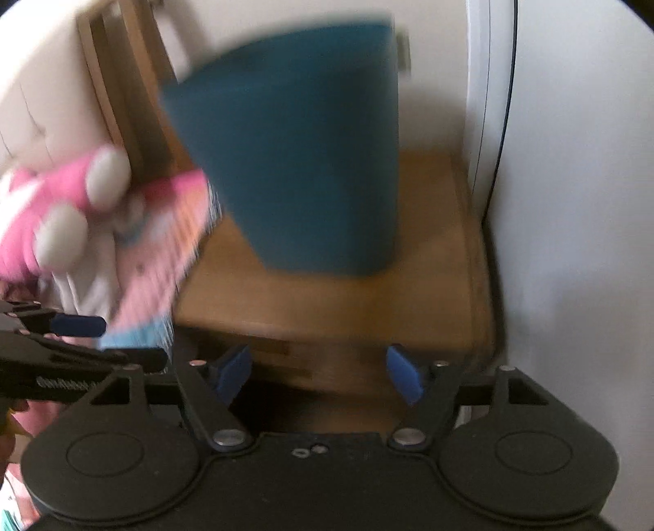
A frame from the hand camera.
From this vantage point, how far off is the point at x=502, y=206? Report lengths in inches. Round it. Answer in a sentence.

In this image, the depth of the point at x=502, y=206 is roughly 17 in.

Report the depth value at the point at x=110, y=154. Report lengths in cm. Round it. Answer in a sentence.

Relative to the camera, the point at x=110, y=154 sits at a depth of 44 cm.

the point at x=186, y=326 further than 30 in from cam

Nope.

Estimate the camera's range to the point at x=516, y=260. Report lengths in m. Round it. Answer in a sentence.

From the lens, the point at x=516, y=260 is about 0.37 m away.

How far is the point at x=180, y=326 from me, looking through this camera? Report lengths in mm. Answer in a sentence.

Measured from the camera, the point at x=180, y=326 is 420 mm away.

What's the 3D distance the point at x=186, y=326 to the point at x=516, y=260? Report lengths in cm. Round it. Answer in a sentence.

The Euclidean distance from the point at x=186, y=326 to the point at x=516, y=260 measures 49 cm.

